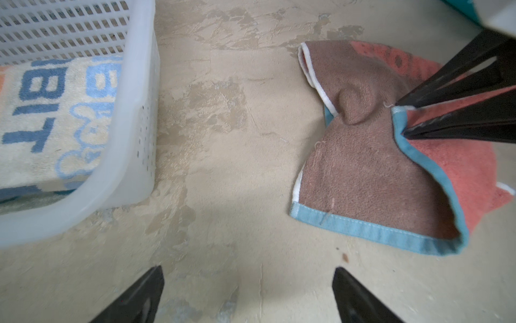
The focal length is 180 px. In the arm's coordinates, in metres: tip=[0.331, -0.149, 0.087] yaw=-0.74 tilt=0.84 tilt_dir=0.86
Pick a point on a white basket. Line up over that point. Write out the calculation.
White basket: pixel (133, 139)
Going straight down, the gripper lands at: (249, 248)
Error right in the picture ≈ -0.059 m
Error up in the picture ≈ 0.057 m
Picture right, in the arm's axes = (cos(yaw), sin(yaw)) = (cos(-0.74), sin(-0.74)) = (0.738, -0.674)
Picture up, in the arm's axes = (-sin(yaw), cos(yaw)) = (0.674, 0.738)
Move = error right × picture right + error up × picture up = -0.059 × (0.738, -0.674) + 0.057 × (0.674, 0.738) = (-0.005, 0.082) m
Target = tip + move = (0.331, -0.149) + (-0.005, 0.082) = (0.326, -0.067) m
Distance to move = √((-0.005)² + 0.082²) = 0.082 m
Lined up to begin with (within 0.02 m)? 0.082 ≥ 0.02, so no
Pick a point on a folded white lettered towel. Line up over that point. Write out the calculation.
Folded white lettered towel: pixel (55, 120)
Going straight down, the gripper lands at: (249, 248)
Error right in the picture ≈ -0.176 m
Error up in the picture ≈ 0.104 m
Picture right, in the arm's axes = (cos(yaw), sin(yaw)) = (cos(-0.74), sin(-0.74)) = (0.738, -0.674)
Picture up, in the arm's axes = (-sin(yaw), cos(yaw)) = (0.674, 0.738)
Move = error right × picture right + error up × picture up = -0.176 × (0.738, -0.674) + 0.104 × (0.674, 0.738) = (-0.060, 0.195) m
Target = tip + move = (0.331, -0.149) + (-0.060, 0.195) = (0.271, 0.046) m
Distance to move = √((-0.060)² + 0.195²) = 0.204 m
Lined up to begin with (within 0.02 m)? 0.204 ≥ 0.02, so no
